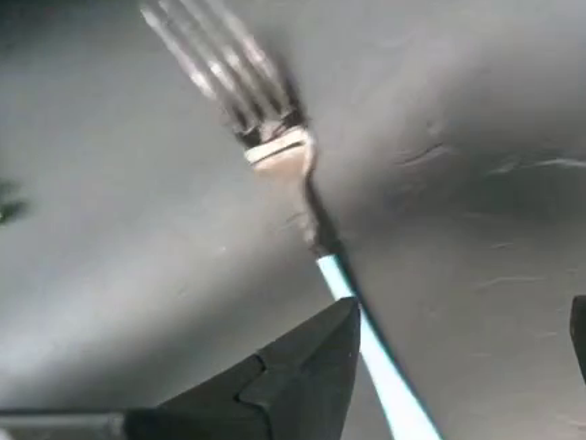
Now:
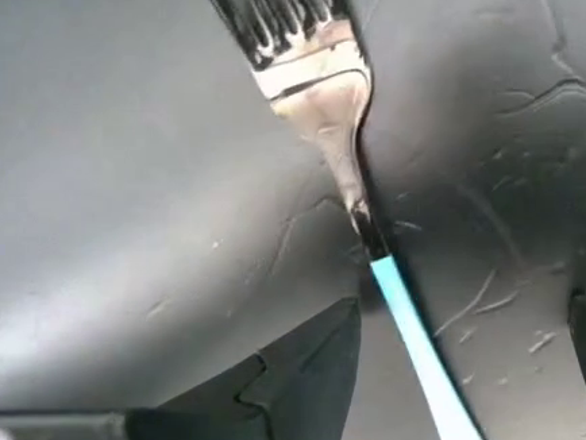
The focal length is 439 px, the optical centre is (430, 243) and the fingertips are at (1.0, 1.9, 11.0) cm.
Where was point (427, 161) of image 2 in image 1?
[355, 193]
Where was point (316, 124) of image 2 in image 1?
[281, 177]
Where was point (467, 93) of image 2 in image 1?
[377, 153]
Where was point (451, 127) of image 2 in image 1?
[368, 173]
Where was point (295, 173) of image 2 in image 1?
[268, 206]
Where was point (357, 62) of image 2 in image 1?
[302, 137]
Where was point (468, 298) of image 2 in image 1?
[398, 288]
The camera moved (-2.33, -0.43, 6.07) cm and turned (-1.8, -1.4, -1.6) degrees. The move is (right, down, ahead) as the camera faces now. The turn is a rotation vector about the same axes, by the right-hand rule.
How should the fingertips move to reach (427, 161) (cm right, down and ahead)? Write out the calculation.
Match in image 1: (355, 193)
Lens distortion: small
Corrected for the turn = (355, 193) rotated by (1.8, 1.4, 1.6) degrees = (367, 177)
Disparity in x = 367 − 427 = -60 px
Pixels from centre = 367 − 430 = -63 px
Depth = (focal length × move right − pixels from centre × move ahead) / disparity = (439 × (-2.33) − (-63) × 6.07) / (-60) = (-1022.87 − (-382.41)) / (-60) = -640.46 / (-60) = 10.7 cm
Right of the camera = (x − centre x) × depth / focal length = (427 − 430) × 10.7 / 439 = -0.1 cm
Down from the camera = (y − centre y) × depth / focal length = (161 − 243) × 10.7 / 439 = -2.0 cm
Offset = (right, down, depth) − fingertips = (-0.1, -2.0, 10.7) − (1.0, 1.9, 11.0) = (-1.1, -3.9, -0.3) cm
If I closed now, would that point be between the fingertips? no
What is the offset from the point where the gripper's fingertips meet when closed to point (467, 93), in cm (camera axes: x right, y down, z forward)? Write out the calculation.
Match in image 1: (377, 153)
Lens distortion: small
Corrected for the turn = (377, 153) rotated by (1.8, 1.4, 1.6) degrees = (390, 137)
Disparity in x = 390 − 467 = -77 px
Pixels from centre = 390 − 430 = -40 px
Depth = (focal length × move right − pixels from centre × move ahead) / disparity = (439 × (-2.33) − (-40) × 6.07) / (-77) = (-1022.87 − (-242.8)) / (-77) = -780.07 / (-77) = 10.1 cm
Right of the camera = (x − centre x) × depth / focal length = (467 − 430) × 10.1 / 439 = 0.9 cm
Down from the camera = (y − centre y) × depth / focal length = (93 − 243) × 10.1 / 439 = -3.5 cm
Offset = (right, down, depth) − fingertips = (0.9, -3.5, 10.1) − (1.0, 1.9, 11.0) = (-0.1, -5.4, -0.9) cm
If I closed now, would that point be between the fingertips? no
